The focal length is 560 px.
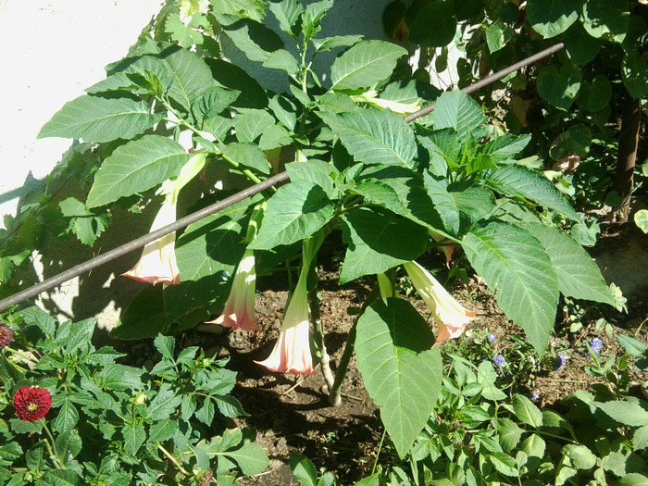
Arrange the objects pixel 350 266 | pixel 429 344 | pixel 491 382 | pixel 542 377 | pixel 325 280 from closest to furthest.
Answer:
pixel 350 266, pixel 429 344, pixel 491 382, pixel 542 377, pixel 325 280

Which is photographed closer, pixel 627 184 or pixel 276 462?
pixel 276 462

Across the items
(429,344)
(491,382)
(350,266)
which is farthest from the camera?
(491,382)

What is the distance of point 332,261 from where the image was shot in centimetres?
258

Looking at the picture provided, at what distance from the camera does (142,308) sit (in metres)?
1.91

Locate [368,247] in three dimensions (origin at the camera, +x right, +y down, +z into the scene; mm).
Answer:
(96, 10, 1184)

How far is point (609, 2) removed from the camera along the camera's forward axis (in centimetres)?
217

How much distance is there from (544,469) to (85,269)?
147cm

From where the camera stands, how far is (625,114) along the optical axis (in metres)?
2.54

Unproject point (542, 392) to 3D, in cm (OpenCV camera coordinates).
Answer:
(81, 56, 207)

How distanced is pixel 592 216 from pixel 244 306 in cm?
198

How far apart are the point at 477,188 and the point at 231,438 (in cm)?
95

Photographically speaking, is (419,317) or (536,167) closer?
(419,317)

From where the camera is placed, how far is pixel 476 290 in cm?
250

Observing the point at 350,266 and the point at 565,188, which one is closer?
the point at 350,266

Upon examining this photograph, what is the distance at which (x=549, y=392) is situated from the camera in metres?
2.07

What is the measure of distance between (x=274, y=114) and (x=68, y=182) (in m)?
0.73

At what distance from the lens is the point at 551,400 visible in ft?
6.71

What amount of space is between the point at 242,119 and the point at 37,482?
99cm

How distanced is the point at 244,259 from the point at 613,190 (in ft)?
6.66

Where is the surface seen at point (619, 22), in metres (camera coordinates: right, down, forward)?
(1.16, -0.86, 2.18)

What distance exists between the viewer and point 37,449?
127cm

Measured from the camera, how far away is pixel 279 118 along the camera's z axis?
1576 millimetres
